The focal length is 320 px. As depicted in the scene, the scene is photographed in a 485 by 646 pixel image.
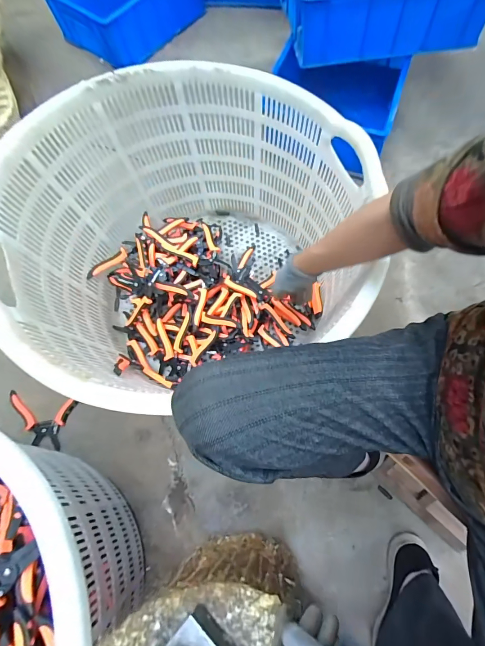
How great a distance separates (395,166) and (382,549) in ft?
3.30

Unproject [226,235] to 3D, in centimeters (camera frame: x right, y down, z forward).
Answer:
(-2.4, -22.5, 89.4)

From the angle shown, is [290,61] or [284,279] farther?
[290,61]

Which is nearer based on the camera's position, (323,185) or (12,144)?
(12,144)

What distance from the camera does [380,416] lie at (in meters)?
0.32

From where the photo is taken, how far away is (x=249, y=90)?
0.65 m

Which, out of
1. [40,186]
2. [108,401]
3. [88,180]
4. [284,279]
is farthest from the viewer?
[88,180]

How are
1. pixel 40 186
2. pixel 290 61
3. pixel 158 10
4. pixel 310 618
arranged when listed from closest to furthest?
pixel 310 618 → pixel 40 186 → pixel 290 61 → pixel 158 10

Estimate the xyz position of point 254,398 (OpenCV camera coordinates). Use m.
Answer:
(0.016, 0.072, 0.292)

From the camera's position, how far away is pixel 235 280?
0.76 m

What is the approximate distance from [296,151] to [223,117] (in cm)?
16.5

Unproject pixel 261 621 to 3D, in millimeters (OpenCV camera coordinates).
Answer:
(24, 316, 313)

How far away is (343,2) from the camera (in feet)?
2.45

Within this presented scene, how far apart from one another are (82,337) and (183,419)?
423 millimetres

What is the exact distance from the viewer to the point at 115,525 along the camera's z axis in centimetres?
56.0

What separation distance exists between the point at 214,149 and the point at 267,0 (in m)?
0.85

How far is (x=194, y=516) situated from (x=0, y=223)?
0.62 meters

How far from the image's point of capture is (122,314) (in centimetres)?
81.6

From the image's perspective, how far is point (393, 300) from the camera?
0.79 metres

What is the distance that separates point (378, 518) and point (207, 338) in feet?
1.73

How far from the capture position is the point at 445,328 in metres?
0.38

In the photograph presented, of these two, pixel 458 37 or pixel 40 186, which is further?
pixel 458 37

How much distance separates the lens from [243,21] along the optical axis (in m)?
1.21
